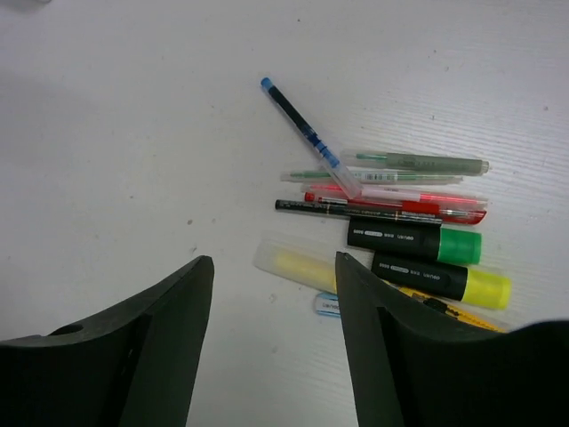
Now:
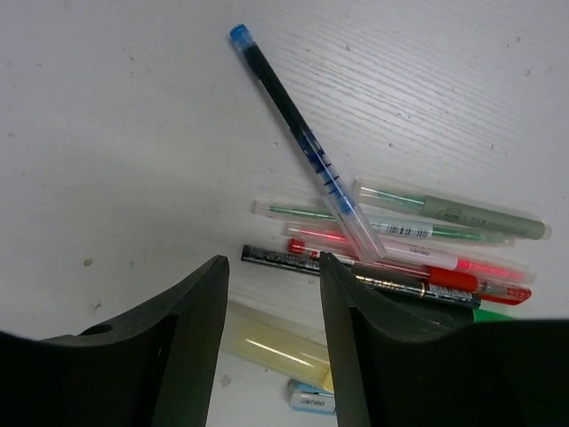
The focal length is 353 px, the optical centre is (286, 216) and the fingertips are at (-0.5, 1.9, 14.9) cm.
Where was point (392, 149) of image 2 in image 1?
[363, 129]
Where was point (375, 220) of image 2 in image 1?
[356, 172]
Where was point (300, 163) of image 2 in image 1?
[307, 146]
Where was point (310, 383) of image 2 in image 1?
[326, 288]
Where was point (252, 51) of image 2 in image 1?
[273, 90]
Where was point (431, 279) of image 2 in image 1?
[403, 208]
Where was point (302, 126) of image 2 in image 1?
[304, 123]
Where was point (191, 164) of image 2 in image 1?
[244, 157]
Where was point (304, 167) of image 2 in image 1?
[309, 148]
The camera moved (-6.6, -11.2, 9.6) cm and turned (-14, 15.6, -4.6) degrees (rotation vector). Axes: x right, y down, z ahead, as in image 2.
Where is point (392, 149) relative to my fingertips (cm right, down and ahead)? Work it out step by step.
Match in image 1: (363, 129)
Lens distortion: small
Corrected for the turn = (363, 129) rotated by (14, -15.6, 4.6) degrees = (279, 36)
Shift in x = 279 - 392 = -113 px
Pixels from centre = 279 - 286 = -7 px
Depth = (focal length * move right - pixels from centre * move ahead) / shift = (353 * (-6.6) - (-7) * 9.6) / (-113) = (-2329.8 - (-67.2)) / (-113) = -2262.6 / (-113) = 20.0 cm
Right of the camera = (x - centre x) * depth / focal length = (392 - 286) * 20.0 / 353 = 6.0 cm
Down from the camera = (y - centre y) * depth / focal length = (149 - 216) * 20.0 / 353 = -3.8 cm
From the fingertips = (right, down, depth) - fingertips = (6.0, -3.8, 20.0) - (-0.5, 1.9, 14.9) = (6.5, -5.7, 5.1) cm
Between the fingers? no
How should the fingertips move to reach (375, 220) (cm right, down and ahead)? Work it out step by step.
Match in image 1: (356, 172)
Lens distortion: small
Corrected for the turn = (356, 172) rotated by (14, -15.6, 4.6) degrees = (267, 83)
Shift in y = 83 - 220 = -137 px
Pixels from centre = 83 - 216 = -133 px
Depth = (focal length * move down - pixels from centre * move ahead) / shift = (353 * (-11.2) - (-133) * 9.6) / (-137) = (-3953.6 - (-1276.8)) / (-137) = -2676.8 / (-137) = 19.5 cm
Right of the camera = (x - centre x) * depth / focal length = (375 - 286) * 19.5 / 353 = 4.9 cm
Down from the camera = (y - centre y) * depth / focal length = (220 - 216) * 19.5 / 353 = 0.2 cm
From the fingertips = (right, down, depth) - fingertips = (4.9, 0.2, 19.5) - (-0.5, 1.9, 14.9) = (5.4, -1.7, 4.6) cm
Between the fingers? no
